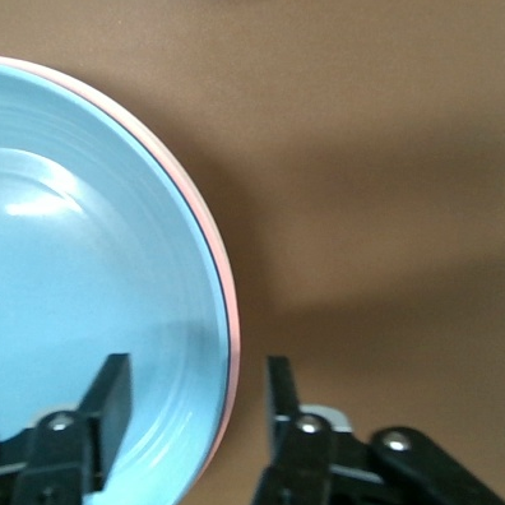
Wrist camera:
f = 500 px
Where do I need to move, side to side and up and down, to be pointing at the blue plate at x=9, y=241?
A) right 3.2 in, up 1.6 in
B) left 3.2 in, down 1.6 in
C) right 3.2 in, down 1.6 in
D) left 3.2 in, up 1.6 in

D

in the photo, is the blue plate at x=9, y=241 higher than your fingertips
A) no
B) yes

B

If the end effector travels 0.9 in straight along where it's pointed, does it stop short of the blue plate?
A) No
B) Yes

B

